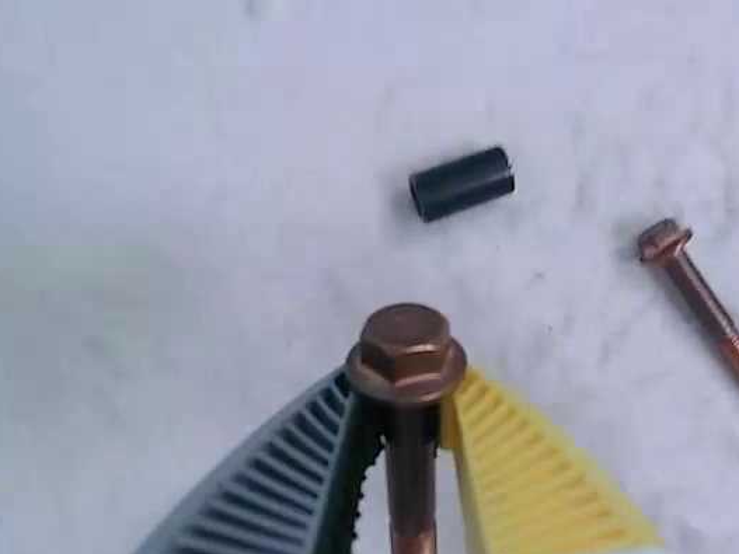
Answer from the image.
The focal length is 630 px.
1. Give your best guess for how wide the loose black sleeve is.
~0.7 in.
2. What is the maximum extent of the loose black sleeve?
~1.4 in.
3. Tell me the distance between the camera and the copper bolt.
~4.2 in.
